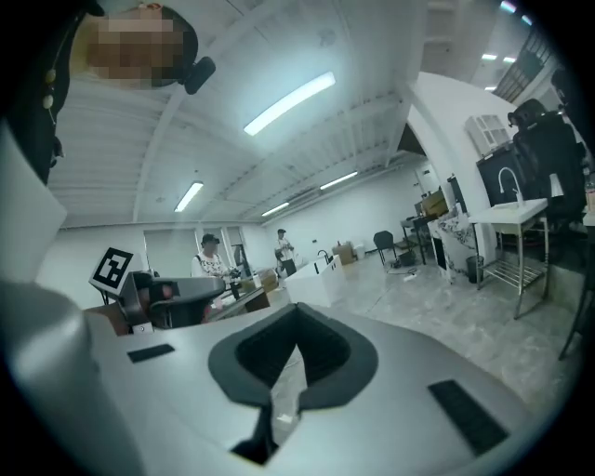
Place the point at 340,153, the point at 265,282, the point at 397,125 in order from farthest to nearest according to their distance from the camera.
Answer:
the point at 265,282, the point at 340,153, the point at 397,125

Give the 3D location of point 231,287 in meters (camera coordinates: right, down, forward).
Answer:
(-0.615, 0.484, 1.227)

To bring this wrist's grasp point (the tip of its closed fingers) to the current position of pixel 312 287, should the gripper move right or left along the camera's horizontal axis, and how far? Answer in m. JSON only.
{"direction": "right", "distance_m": 0.259}

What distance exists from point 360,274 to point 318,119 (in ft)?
10.273

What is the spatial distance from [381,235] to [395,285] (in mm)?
1267

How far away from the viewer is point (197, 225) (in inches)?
150.65

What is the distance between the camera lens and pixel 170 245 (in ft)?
10.246

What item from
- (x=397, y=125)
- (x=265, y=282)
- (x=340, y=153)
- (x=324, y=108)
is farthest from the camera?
(x=265, y=282)

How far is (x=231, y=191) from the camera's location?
297.4 centimetres

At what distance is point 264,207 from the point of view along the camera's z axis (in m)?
4.575

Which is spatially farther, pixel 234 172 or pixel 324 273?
pixel 234 172

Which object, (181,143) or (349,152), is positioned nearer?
(181,143)

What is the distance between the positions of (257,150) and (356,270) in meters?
3.463

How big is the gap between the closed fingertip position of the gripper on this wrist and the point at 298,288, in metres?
2.270

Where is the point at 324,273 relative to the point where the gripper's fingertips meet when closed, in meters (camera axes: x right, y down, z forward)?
(0.462, 0.540, 2.084)

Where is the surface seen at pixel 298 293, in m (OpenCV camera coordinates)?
(0.038, 0.937, 2.237)

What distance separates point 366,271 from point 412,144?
331.4 centimetres

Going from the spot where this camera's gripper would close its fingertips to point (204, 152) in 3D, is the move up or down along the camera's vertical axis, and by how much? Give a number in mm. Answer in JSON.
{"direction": "up", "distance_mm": 1359}

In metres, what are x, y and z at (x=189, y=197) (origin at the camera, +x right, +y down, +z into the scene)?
(-1.997, -0.734, 2.193)

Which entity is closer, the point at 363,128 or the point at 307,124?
the point at 307,124

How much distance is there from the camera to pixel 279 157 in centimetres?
237.0

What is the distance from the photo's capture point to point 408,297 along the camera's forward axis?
1374 millimetres

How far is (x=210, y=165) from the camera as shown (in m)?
2.073

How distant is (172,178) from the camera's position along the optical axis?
1913mm

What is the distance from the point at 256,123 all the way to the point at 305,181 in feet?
9.007

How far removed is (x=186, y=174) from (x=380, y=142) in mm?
4342

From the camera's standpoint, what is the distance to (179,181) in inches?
81.99
